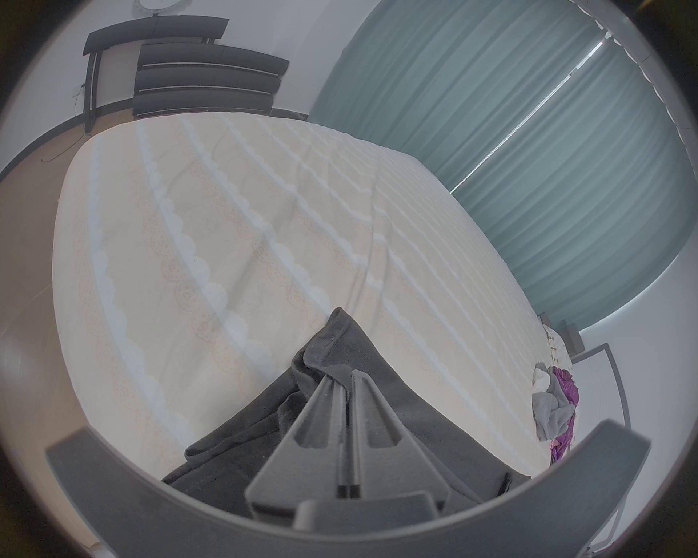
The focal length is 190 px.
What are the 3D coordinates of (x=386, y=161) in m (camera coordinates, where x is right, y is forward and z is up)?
(0.137, 0.600, 0.420)

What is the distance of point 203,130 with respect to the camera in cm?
20.8

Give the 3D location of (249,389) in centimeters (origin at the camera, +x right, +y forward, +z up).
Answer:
(-7.0, 11.2, -7.8)

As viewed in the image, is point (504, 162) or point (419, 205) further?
point (504, 162)

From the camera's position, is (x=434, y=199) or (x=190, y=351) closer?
(x=190, y=351)

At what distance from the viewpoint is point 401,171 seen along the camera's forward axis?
63.0cm

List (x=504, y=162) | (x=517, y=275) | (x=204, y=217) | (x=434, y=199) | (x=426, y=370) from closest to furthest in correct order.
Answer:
(x=204, y=217) → (x=426, y=370) → (x=434, y=199) → (x=504, y=162) → (x=517, y=275)

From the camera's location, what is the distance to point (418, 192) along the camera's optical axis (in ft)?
1.890

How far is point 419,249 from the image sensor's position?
1.141 ft

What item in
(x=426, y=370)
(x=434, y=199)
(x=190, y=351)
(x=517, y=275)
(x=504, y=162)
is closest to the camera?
(x=190, y=351)

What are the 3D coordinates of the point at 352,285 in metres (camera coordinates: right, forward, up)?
(0.004, 0.210, -0.007)

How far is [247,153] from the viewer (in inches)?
9.40

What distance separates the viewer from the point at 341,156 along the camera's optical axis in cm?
40.5

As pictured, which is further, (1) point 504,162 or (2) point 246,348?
(1) point 504,162

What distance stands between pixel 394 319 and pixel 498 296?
53.4 cm

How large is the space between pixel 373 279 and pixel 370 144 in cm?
68.9

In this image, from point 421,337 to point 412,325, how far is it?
0.021m

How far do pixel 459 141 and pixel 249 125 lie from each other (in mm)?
1449

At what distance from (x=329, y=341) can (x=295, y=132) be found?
0.452 meters

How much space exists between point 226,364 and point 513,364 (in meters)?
0.591

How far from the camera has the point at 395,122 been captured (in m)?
1.256

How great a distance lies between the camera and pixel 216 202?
0.170 m

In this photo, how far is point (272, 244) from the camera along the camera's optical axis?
0.597ft
